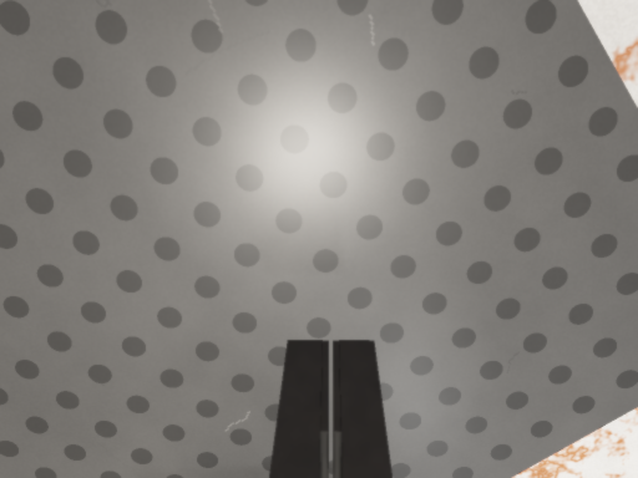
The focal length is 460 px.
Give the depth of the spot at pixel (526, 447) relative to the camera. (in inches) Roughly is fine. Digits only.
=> 6
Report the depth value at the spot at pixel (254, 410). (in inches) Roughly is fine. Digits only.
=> 6
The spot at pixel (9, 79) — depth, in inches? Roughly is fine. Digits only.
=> 5
